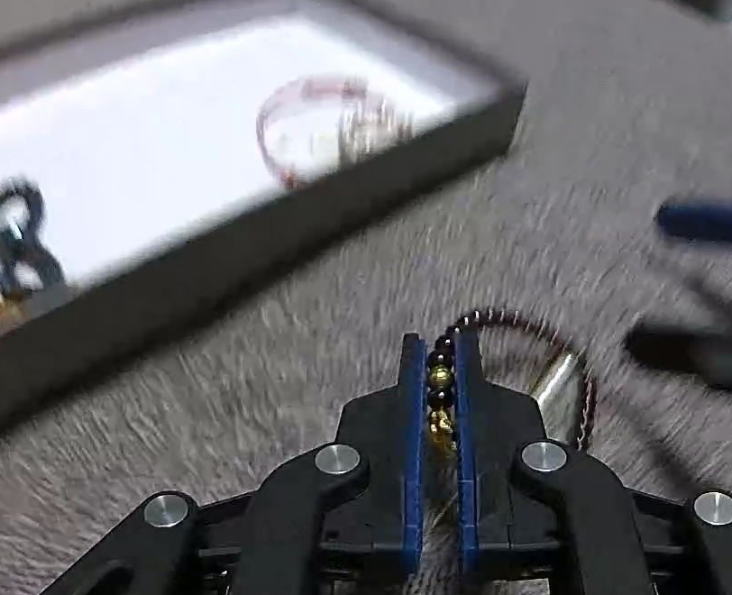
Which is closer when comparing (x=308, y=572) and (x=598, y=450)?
(x=308, y=572)

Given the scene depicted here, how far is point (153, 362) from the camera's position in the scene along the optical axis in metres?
0.155

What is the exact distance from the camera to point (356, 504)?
8.0 cm

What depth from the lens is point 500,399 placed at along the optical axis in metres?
0.096

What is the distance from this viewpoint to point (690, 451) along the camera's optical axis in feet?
0.509

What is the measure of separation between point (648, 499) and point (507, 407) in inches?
1.20

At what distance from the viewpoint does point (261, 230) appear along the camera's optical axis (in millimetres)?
167

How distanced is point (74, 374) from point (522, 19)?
0.415m

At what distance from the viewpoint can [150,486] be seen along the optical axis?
130 millimetres

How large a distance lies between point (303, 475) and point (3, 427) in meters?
0.107

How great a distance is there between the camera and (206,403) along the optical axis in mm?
149

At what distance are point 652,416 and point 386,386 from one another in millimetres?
86

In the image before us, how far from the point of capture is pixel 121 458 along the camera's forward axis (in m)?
0.133

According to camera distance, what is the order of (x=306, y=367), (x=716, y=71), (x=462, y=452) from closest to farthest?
(x=462, y=452), (x=306, y=367), (x=716, y=71)

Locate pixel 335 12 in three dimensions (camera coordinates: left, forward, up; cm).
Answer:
(2.3, 31.4, 17.6)

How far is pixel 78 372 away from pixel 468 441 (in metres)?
0.114

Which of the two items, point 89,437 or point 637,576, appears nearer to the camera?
point 637,576

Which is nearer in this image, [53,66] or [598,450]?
[598,450]

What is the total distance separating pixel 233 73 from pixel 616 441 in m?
0.255

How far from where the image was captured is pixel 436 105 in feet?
0.913

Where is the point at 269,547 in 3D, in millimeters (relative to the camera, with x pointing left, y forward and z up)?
(14, 69, -34)

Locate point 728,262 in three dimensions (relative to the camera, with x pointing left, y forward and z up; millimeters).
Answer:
(-167, 218, 11)

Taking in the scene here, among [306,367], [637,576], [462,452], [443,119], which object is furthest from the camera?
[443,119]
